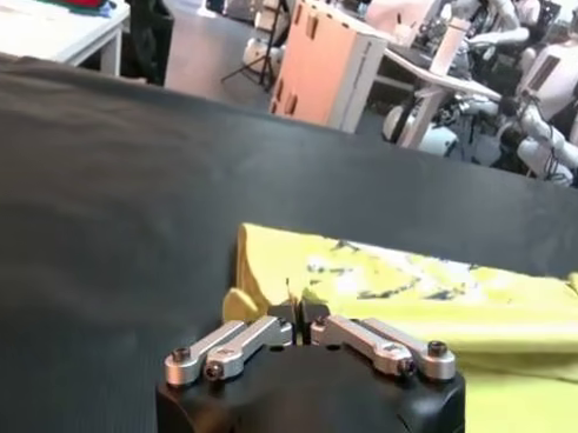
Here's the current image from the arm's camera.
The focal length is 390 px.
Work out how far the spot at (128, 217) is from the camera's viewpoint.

~32.6 cm.

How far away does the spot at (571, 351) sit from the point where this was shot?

~29.5 cm.

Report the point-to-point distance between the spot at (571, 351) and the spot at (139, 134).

~45.9 cm.

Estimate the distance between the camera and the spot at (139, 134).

~44.3 cm.

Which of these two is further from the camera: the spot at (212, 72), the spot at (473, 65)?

The spot at (212, 72).

